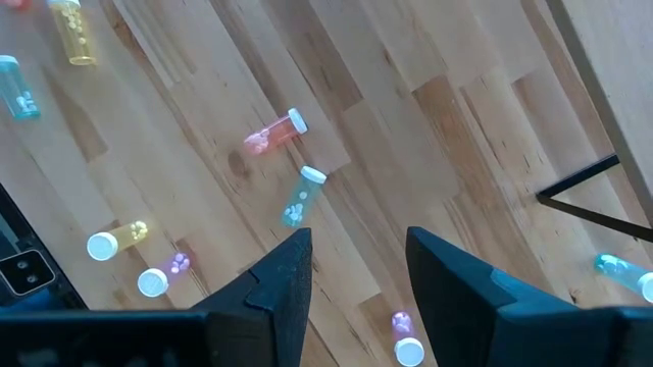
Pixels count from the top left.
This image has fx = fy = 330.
Q1. What depth would a depth sensor at the camera report for the point at x=538, y=167 in cm?
A1. 34.6 cm

Q2. What depth would a depth sensor at the camera report for the point at x=24, y=32 in cm?
A2. 35.1 cm

Q3. What depth would a depth sensor at the camera report for the point at x=82, y=23 in cm?
A3. 34.7 cm

